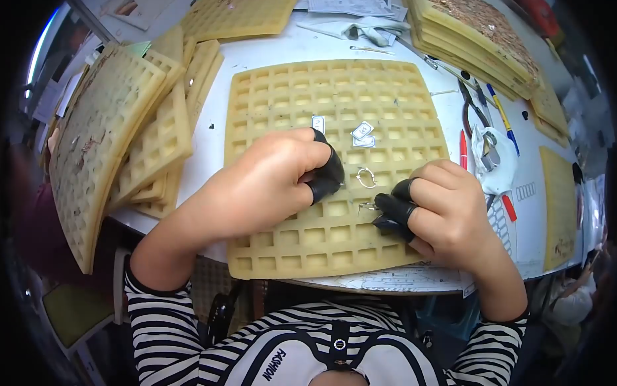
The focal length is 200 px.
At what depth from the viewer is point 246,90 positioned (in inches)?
8.87

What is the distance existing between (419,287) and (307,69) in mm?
301

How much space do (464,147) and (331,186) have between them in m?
0.196

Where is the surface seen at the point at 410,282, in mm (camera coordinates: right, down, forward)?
(116, 101, 194)

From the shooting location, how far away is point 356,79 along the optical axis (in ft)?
0.723

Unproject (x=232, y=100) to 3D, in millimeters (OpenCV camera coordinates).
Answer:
(-97, -117, 225)

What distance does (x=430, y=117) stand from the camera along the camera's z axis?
0.696ft

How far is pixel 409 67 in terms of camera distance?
22.0cm

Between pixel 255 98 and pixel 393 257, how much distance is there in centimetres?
23.6

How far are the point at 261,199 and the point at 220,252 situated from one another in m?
0.131

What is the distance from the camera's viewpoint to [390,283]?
196 millimetres

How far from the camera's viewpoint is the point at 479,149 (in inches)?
8.13

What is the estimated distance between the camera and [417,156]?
0.681 ft

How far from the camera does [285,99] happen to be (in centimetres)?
22.0

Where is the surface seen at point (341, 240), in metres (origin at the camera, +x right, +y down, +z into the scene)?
(0.032, 0.046, 0.193)

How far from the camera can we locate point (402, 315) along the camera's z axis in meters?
0.454
